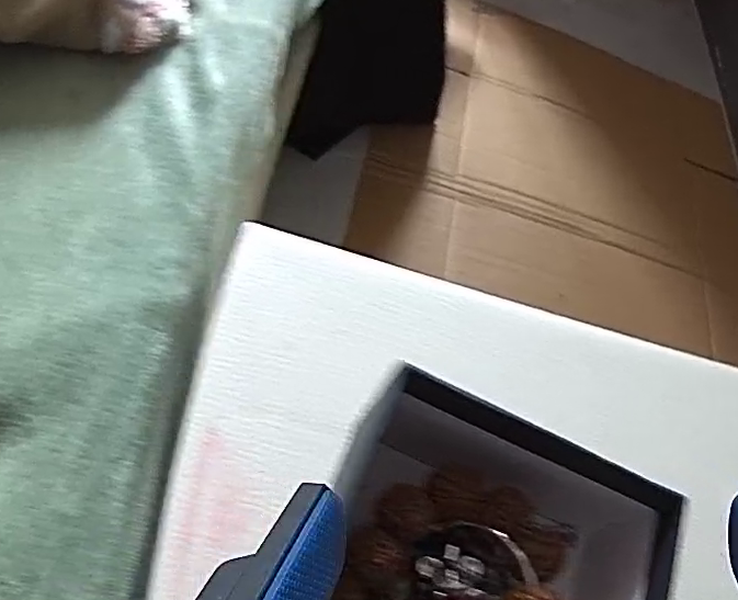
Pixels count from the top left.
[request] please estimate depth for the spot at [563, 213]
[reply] Around 93.7 centimeters.
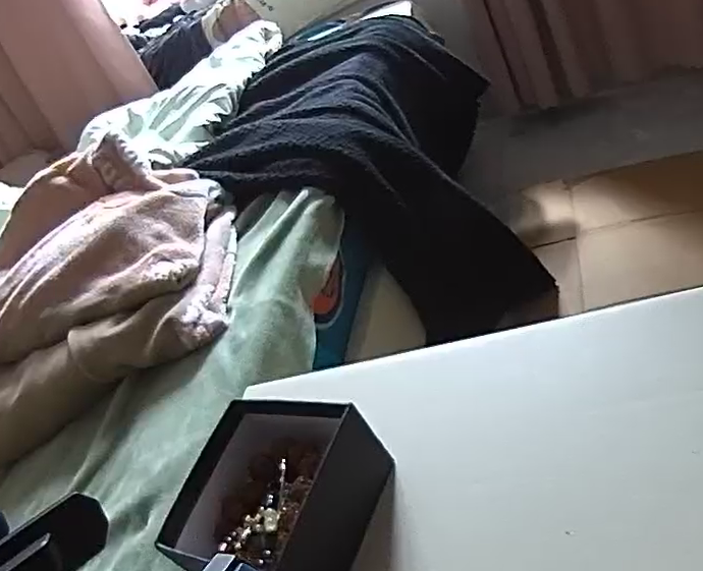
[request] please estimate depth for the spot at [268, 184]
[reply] Around 80.7 centimeters.
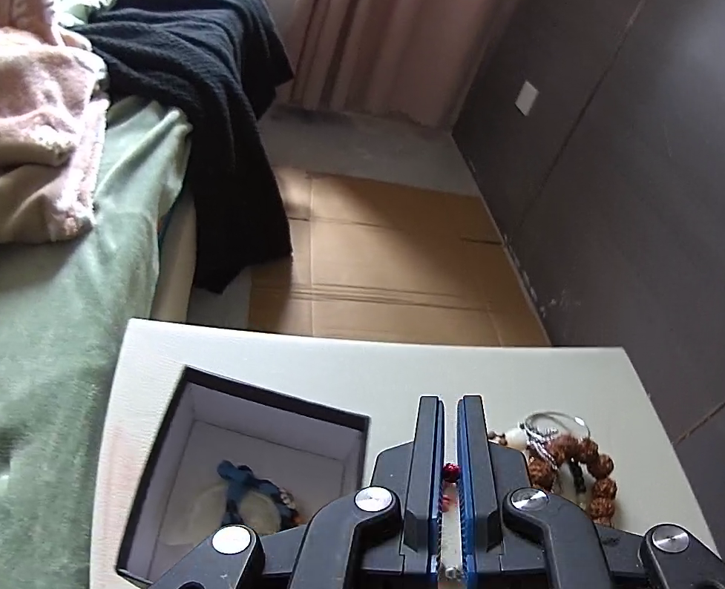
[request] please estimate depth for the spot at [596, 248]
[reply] Around 88.6 centimeters.
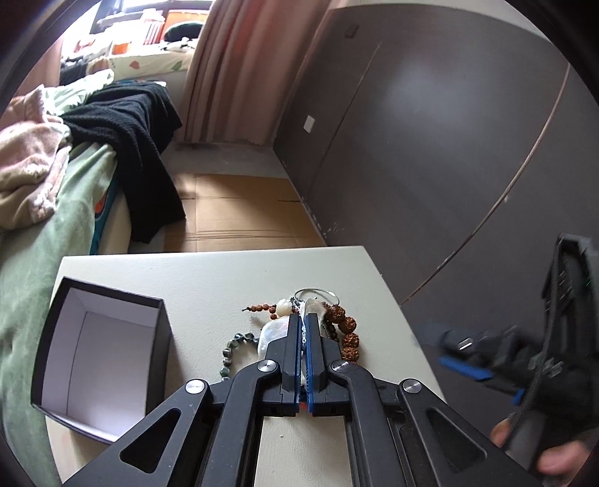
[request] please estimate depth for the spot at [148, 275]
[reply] Around 20.6 centimeters.
